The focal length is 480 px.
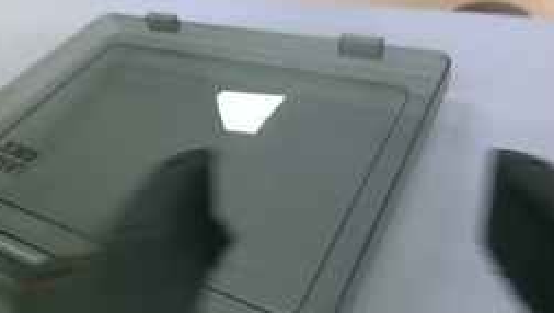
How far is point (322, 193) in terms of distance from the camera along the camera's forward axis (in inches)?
7.25

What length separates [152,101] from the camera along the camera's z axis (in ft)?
0.814

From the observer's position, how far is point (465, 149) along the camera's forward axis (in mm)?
182

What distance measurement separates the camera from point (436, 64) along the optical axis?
218 mm

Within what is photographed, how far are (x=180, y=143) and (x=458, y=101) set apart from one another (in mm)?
125

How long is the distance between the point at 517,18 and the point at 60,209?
23.2 cm

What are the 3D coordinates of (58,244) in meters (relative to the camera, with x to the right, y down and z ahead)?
(-0.089, 0.036, 0.198)

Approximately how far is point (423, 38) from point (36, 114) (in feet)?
0.688

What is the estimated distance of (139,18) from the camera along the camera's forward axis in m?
0.310

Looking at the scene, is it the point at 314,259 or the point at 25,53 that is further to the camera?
the point at 25,53

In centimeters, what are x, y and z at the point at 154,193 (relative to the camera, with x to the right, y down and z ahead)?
(-2.1, 0.7, 8.5)

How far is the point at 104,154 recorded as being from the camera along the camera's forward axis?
0.230 metres

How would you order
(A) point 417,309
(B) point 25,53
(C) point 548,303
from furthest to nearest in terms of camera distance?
(B) point 25,53
(A) point 417,309
(C) point 548,303

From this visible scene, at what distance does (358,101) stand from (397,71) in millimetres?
27

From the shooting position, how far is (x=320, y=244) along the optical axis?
17.0 cm

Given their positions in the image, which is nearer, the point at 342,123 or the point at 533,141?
the point at 533,141

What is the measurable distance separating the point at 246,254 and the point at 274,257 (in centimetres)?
1.1

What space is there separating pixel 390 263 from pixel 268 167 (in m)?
0.067

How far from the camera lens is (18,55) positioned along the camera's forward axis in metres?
0.316

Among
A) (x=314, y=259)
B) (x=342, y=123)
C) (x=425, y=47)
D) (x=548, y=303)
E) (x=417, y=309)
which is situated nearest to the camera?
(x=548, y=303)

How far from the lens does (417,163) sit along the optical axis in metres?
0.184

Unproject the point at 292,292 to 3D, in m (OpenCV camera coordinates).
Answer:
(0.005, 0.046, 0.160)

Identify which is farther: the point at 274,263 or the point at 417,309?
the point at 274,263
